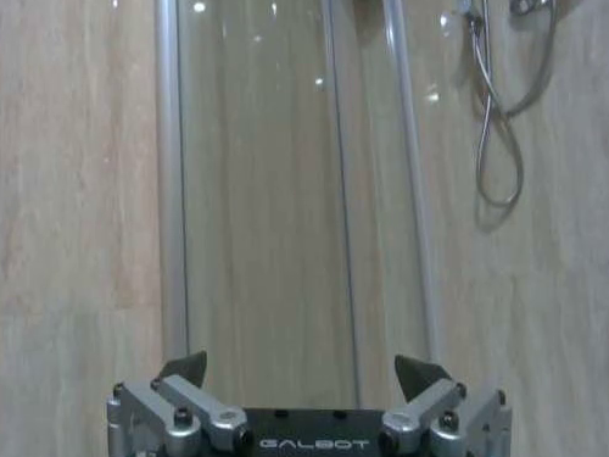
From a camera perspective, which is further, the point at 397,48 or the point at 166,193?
the point at 166,193

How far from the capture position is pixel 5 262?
1.689ft

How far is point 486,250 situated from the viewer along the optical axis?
1168 millimetres

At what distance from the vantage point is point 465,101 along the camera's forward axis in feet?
4.050

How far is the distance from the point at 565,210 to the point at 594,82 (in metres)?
0.257

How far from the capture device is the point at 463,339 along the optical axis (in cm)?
118.5

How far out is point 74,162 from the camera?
23.54 inches

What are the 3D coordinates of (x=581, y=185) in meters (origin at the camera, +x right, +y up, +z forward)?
(0.716, 0.083, 1.058)

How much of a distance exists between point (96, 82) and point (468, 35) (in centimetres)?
107.1

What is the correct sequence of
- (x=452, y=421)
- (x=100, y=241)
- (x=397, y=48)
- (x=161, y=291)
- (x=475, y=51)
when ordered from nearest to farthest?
(x=452, y=421)
(x=397, y=48)
(x=100, y=241)
(x=161, y=291)
(x=475, y=51)

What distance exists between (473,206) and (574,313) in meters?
0.325

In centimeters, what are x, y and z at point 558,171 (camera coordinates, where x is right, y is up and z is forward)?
(67.7, 11.5, 108.8)

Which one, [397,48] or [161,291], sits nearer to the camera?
[397,48]

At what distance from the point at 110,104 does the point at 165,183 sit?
0.134 metres

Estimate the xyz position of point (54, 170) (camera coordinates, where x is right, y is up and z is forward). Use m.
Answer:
(-0.376, 0.066, 0.574)

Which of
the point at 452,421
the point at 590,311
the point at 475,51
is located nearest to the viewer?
the point at 452,421

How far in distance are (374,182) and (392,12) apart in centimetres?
17.2

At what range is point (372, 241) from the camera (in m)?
0.577

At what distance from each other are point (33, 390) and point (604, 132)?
1.296 m

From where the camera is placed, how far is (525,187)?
1.129 meters

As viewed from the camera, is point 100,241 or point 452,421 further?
point 100,241

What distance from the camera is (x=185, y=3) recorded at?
751 mm

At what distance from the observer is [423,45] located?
1.321 meters
